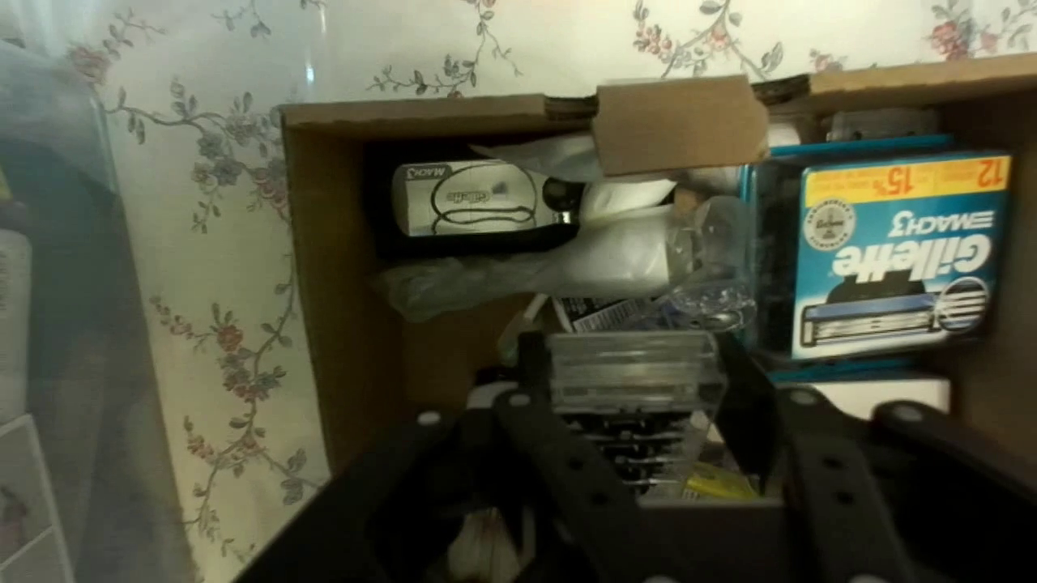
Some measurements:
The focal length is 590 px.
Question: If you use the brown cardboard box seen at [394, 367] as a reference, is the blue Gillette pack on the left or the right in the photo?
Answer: Right.

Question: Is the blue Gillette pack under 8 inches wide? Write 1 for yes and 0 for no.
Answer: 1

